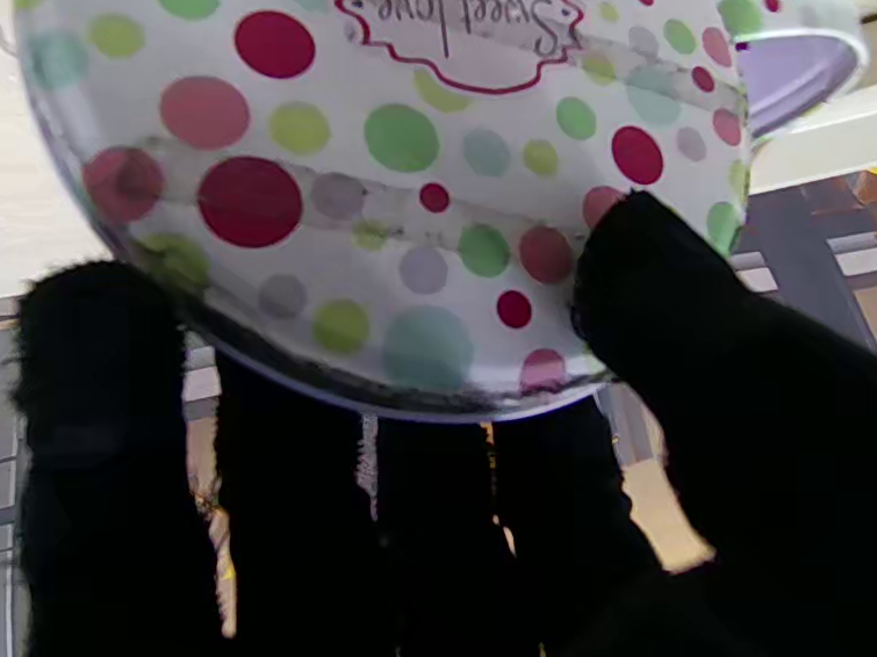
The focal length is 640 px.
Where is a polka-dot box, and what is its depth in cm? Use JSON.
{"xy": [376, 58], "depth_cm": 8.8}
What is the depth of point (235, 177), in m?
0.078
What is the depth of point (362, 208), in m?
0.083
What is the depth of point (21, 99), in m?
0.241
